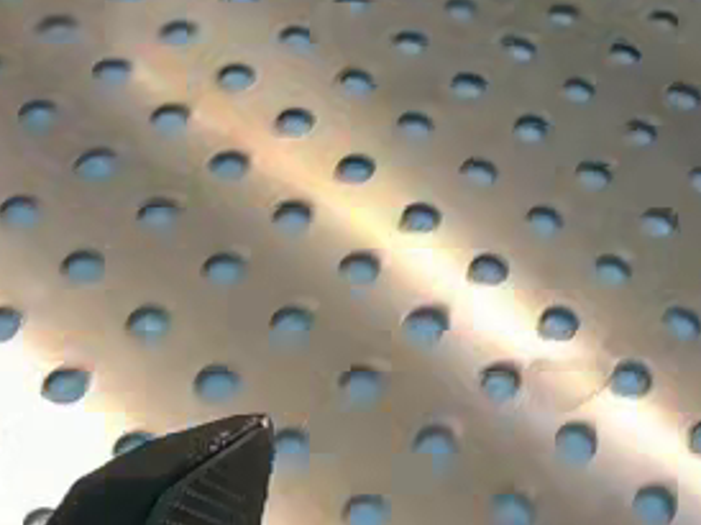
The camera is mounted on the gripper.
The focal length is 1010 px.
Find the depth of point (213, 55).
231 millimetres.
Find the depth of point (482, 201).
213 millimetres.
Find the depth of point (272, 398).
187 millimetres.
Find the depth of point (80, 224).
206 millimetres.
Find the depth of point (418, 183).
215 millimetres.
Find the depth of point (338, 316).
197 millimetres.
